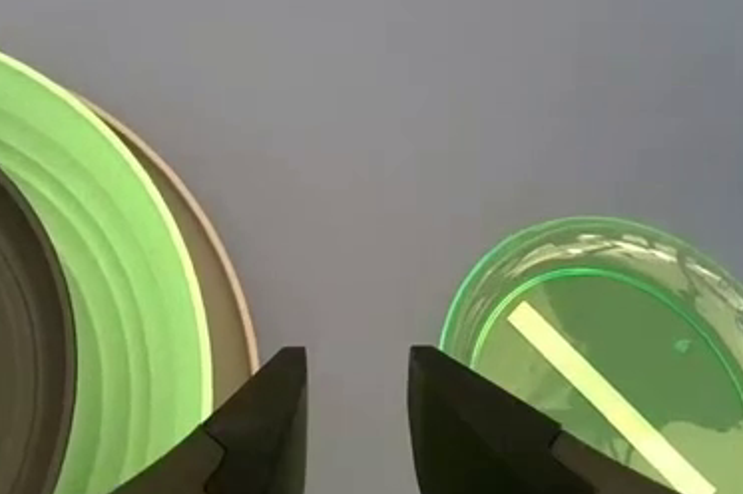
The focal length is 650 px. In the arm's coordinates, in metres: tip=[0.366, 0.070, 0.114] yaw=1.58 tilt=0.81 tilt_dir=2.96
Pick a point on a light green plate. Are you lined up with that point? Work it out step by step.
Light green plate: pixel (150, 273)
Going straight down, the gripper lands at: (253, 470)
Gap right in the image ≈ -0.039 m
Gap up in the image ≈ 0.059 m
Image right, in the arm's axes = (cos(yaw), sin(yaw)) = (cos(1.58), sin(1.58)) = (-0.009, 1.000)
Image up, in the arm's axes = (-sin(yaw), cos(yaw)) = (-1.000, -0.009)
Move = gap right × image right + gap up × image up = -0.039 × (-0.009, 1.000) + 0.059 × (-1.000, -0.009) = (-0.059, -0.040) m
Goal = tip + move = (0.366, 0.070) + (-0.059, -0.040) = (0.307, 0.030) m
Distance to move = √((-0.059)² + (-0.040)²) = 0.071 m
Lined up (within 0.02 m)? 0.071 ≥ 0.02, so no
